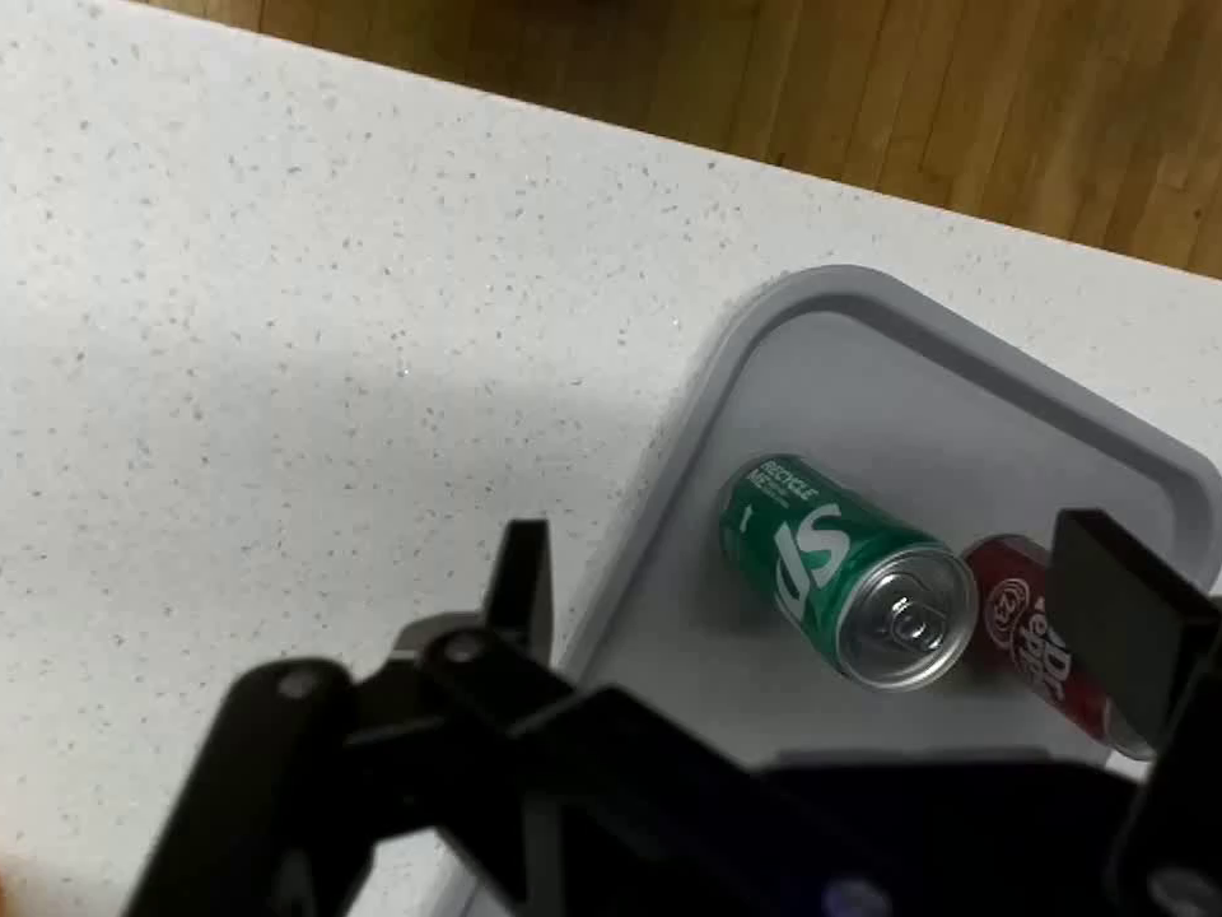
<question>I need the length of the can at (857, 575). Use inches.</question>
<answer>close to 4.4 inches</answer>
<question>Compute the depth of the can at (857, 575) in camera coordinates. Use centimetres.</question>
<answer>The depth is 30.2 centimetres.</answer>
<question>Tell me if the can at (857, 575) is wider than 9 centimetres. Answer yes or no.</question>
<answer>No</answer>
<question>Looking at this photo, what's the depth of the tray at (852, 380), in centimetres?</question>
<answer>I'd estimate 39.9 centimetres.</answer>
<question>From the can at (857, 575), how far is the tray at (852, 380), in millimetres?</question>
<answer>roughly 122 millimetres</answer>
